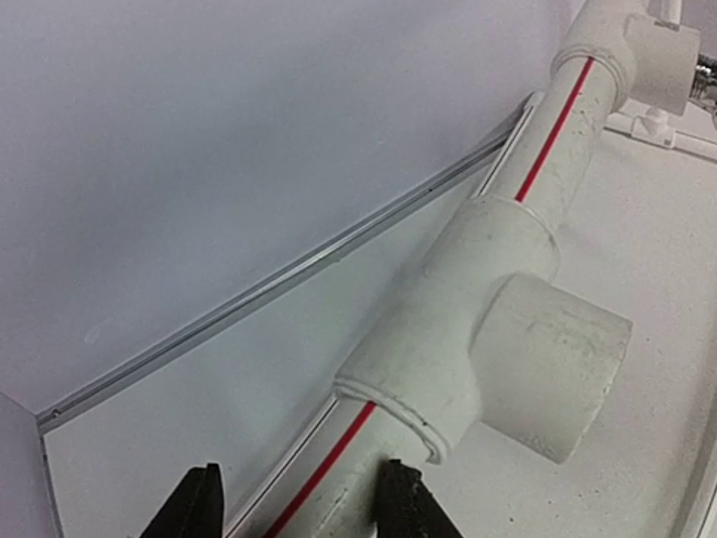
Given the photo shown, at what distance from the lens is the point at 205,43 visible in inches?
17.20

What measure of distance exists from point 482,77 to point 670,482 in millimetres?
560

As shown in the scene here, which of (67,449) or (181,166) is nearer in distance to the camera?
(181,166)

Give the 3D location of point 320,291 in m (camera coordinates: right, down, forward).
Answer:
(-0.047, 0.028, 0.632)

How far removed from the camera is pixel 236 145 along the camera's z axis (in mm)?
530

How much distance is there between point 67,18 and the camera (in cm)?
34.8

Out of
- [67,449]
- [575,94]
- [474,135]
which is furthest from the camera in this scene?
[474,135]

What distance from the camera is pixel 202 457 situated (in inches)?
20.57

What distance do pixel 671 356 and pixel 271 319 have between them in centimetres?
47.3

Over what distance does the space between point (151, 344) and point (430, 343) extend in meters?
0.61

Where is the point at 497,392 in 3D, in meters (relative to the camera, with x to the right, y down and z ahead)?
(0.030, 0.027, 0.105)

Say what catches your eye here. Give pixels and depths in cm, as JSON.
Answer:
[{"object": "bare tee socket", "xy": [557, 365], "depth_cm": 10.0}]

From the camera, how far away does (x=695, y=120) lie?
26.03 inches

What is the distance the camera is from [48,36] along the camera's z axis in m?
0.35

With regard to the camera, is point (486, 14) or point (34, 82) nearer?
point (34, 82)

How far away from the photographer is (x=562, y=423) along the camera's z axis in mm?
99

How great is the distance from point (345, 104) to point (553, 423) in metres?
0.53

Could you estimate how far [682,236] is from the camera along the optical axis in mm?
556
